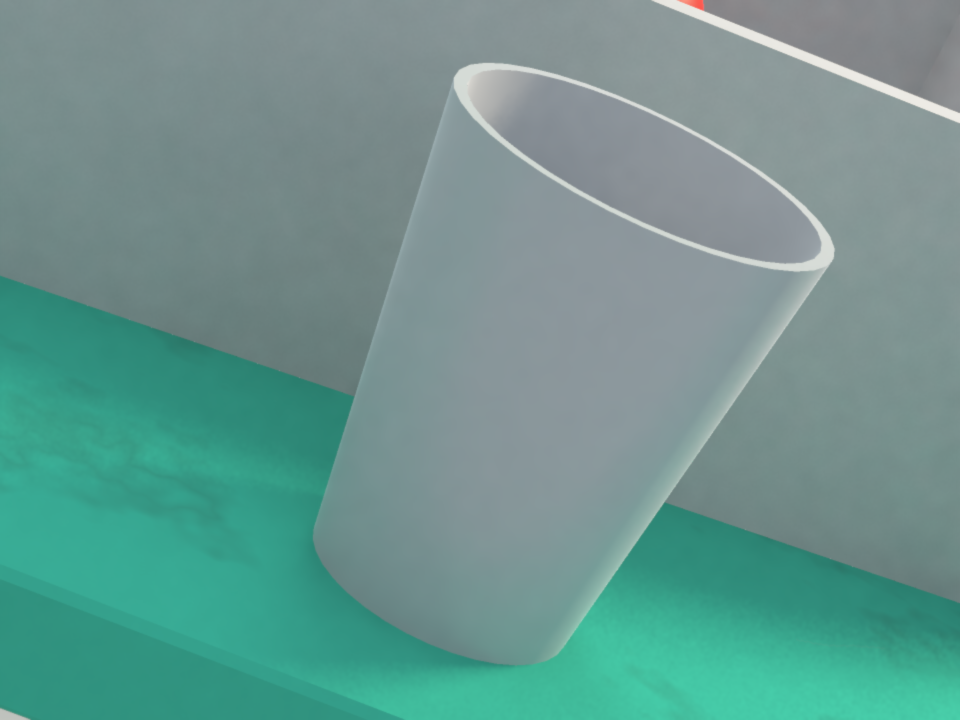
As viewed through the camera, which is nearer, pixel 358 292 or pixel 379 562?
pixel 379 562

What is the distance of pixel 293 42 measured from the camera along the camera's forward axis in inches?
25.79

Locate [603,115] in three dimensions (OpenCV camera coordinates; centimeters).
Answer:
(2.7, -5.4, 62.4)

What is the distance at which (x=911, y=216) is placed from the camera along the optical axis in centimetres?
69.6

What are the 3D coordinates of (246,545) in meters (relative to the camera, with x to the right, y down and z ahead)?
(-0.050, 0.040, 0.599)

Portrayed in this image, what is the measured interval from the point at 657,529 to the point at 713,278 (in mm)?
161

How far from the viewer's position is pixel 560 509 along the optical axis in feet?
1.90

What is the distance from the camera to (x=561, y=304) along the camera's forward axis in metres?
0.56

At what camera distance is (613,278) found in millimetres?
551

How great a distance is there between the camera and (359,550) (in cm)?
59.6

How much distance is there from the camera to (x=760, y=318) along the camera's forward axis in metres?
0.57

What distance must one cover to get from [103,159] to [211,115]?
2.7cm

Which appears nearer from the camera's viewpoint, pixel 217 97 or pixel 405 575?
pixel 405 575

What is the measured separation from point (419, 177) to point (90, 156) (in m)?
0.08

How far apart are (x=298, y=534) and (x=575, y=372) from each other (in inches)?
3.41

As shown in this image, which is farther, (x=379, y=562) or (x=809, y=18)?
(x=809, y=18)

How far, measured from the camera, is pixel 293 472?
25.27 inches
